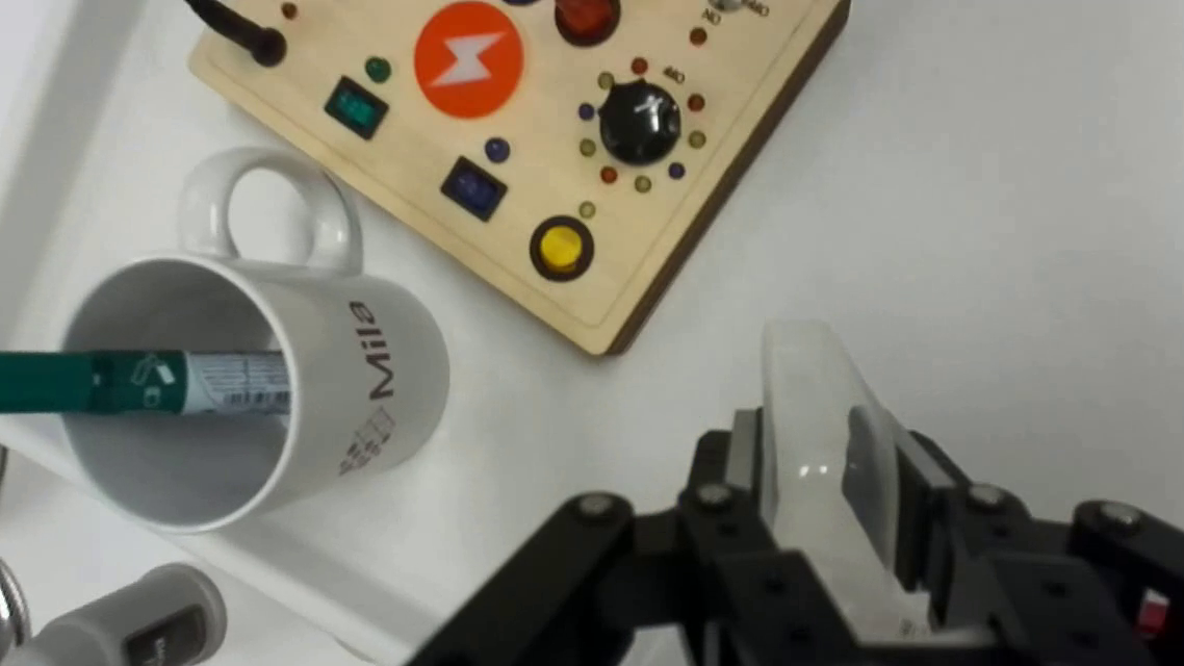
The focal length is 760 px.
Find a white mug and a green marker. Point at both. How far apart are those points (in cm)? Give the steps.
White mug: pixel (333, 343), depth: about 24.8 cm
Green marker: pixel (147, 382), depth: about 24.0 cm
Gap across the image: about 5.6 cm
Depth gap = 24.8 - 24.0 = 0.8 cm
Distance = sqrt(gap across the image^2 + depth gap^2) = sqrt(5.6^2 + 0.8^2) = 5.7 cm
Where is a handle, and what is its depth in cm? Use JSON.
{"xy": [806, 416], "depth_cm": 17.3}
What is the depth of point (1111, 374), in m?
0.276
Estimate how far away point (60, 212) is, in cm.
34.2
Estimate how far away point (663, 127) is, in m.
0.267
